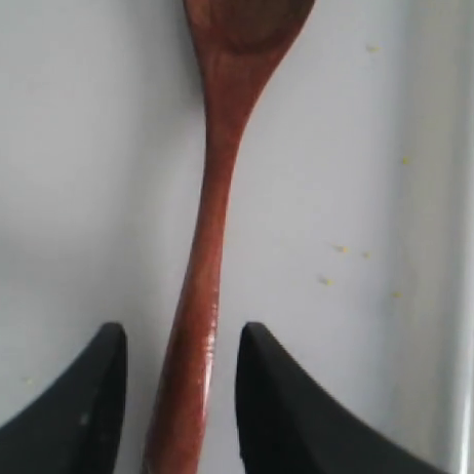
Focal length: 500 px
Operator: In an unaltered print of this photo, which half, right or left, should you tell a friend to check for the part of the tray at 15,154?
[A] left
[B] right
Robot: A
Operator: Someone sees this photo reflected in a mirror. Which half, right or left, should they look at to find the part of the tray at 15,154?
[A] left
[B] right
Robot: B
